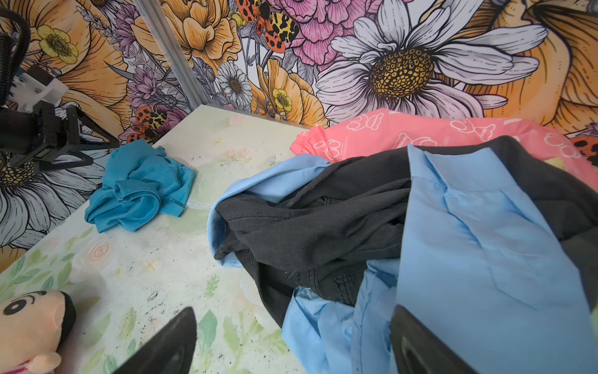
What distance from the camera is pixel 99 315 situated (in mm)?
353

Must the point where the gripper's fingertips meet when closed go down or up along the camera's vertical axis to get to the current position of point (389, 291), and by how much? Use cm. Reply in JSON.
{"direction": "down", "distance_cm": 2.6}

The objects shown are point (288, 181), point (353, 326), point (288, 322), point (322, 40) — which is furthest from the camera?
point (322, 40)

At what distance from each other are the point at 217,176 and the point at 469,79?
1.639 ft

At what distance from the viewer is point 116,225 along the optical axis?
45.5cm

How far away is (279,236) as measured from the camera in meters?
0.222

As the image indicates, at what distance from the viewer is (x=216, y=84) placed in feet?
2.171

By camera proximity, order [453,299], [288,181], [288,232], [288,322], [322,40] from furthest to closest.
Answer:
[322,40], [288,181], [288,322], [288,232], [453,299]

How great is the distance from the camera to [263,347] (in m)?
0.285

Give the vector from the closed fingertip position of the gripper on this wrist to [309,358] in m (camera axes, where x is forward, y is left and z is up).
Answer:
(0.149, -0.020, -0.124)

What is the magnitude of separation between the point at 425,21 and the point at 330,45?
0.513 ft

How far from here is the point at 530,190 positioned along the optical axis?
220 millimetres

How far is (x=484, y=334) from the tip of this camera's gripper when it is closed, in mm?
111

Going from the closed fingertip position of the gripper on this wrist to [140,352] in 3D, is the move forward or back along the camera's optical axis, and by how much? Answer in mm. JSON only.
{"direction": "back", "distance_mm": 27}

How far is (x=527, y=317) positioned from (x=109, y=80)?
0.813 m

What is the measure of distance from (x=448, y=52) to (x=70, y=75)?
0.762 m

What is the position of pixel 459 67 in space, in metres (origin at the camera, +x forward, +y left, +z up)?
(0.319, -0.254, 0.186)

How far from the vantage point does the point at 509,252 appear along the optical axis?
13.9 cm

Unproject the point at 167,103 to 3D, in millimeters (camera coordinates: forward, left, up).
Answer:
(671, 404, 281)

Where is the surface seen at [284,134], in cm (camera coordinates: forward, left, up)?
(53.8, 2.2, 15.1)

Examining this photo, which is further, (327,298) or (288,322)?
(288,322)

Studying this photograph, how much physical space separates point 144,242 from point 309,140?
39.3cm

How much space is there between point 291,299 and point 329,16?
435 mm

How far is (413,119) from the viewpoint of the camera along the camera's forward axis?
13.80 inches

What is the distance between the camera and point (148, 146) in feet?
1.750

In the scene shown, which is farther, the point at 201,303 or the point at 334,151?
the point at 334,151
